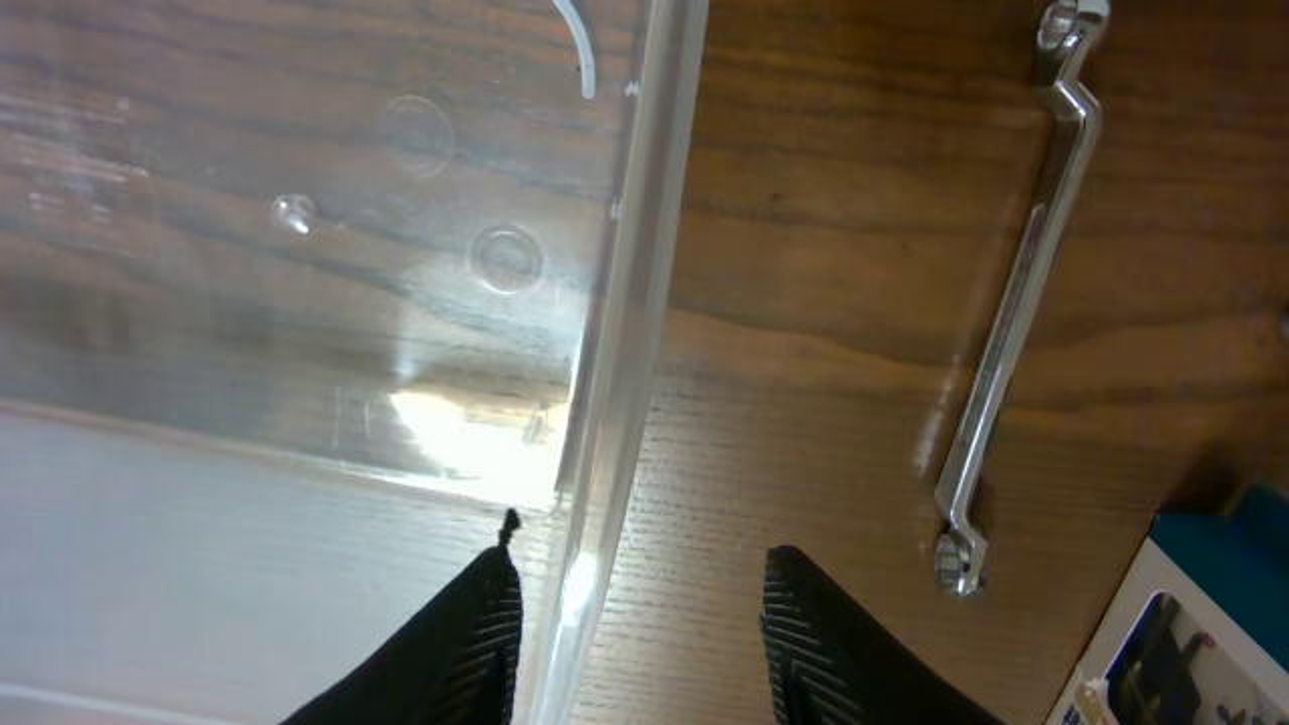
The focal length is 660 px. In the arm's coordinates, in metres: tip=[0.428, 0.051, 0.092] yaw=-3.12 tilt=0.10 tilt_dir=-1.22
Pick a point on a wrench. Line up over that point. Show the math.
Wrench: pixel (1080, 33)
Where the gripper would land: (651, 363)
Offset right in the image ≈ 0.101 m
Offset up in the image ≈ 0.087 m
Image right, in the arm's axes = (cos(yaw), sin(yaw)) = (cos(-3.12), sin(-3.12)) = (-1.000, -0.022)
Image up, in the arm's axes = (-sin(yaw), cos(yaw)) = (0.022, -1.000)
Move = offset right × image right + offset up × image up = 0.101 × (-1.000, -0.022) + 0.087 × (0.022, -1.000) = (-0.099, -0.089) m
Target = tip + move = (0.428, 0.051) + (-0.099, -0.089) = (0.329, -0.038) m
Distance to move = √((-0.099)² + (-0.089)²) = 0.133 m
Lined up to begin with (within 0.02 m)? 0.133 ≥ 0.02, so no
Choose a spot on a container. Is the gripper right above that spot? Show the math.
Container: pixel (343, 190)
Where the gripper would land: (651, 363)
Offset right in the image ≈ -0.085 m
Offset up in the image ≈ 0.049 m
Image right, in the arm's axes = (cos(yaw), sin(yaw)) = (cos(-3.12), sin(-3.12)) = (-1.000, -0.022)
Image up, in the arm's axes = (-sin(yaw), cos(yaw)) = (0.022, -1.000)
Move = offset right × image right + offset up × image up = -0.085 × (-1.000, -0.022) + 0.049 × (0.022, -1.000) = (0.086, -0.047) m
Target = tip + move = (0.428, 0.051) + (0.086, -0.047) = (0.514, 0.004) m
Distance to move = √(0.086² + (-0.047)²) = 0.098 m
Lined up (within 0.02 m)? 0.098 ≥ 0.02, so no
